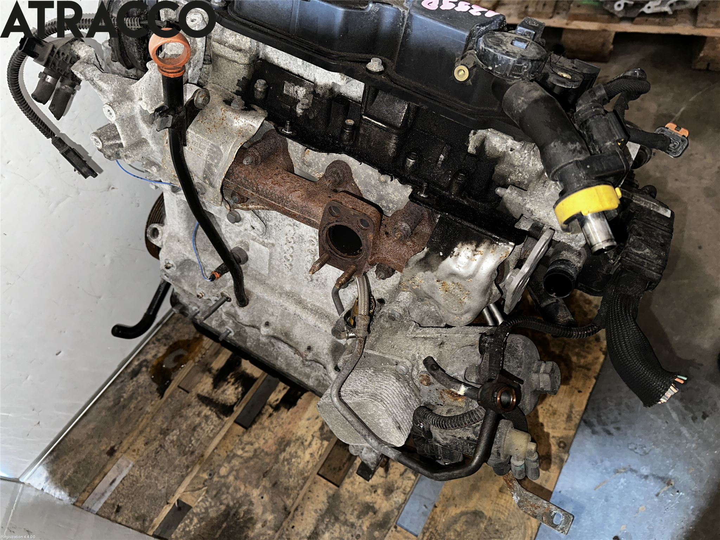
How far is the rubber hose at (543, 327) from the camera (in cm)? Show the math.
Endpoints: (487, 376), (601, 325)
Actual size ≈ 15.8 cm
Size in pixels = √((601 − 487)² + (376 − 325)²) = 125 px
Focal length ≈ 500 px
Distance = focal length × actual size / size in pixels = 500 × 15.8 / 125 = 63.2 cm
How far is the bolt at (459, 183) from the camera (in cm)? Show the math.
Endpoints: (462, 172), (452, 195)
Actual size ≈ 2.5 cm
Size in pixels = √((462 − 452)² + (195 − 172)²) = 25 px
Distance = focal length × actual size / size in pixels = 500 × 2.5 / 25 = 50.0 cm
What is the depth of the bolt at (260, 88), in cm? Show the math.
Endpoints: (261, 79), (258, 100)
Actual size ≈ 2.9 cm
Size in pixels = √((261 − 258)² + (100 − 79)²) = 21 px
Distance = focal length × actual size / size in pixels = 500 × 2.9 / 21 = 69.0 cm
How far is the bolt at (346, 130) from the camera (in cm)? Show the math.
Endpoints: (350, 119), (345, 144)
Actual size ≈ 3.4 cm
Size in pixels = √((350 − 345)² + (144 − 119)²) = 25 px
Distance = focal length × actual size / size in pixels = 500 × 3.4 / 25 = 68.0 cm
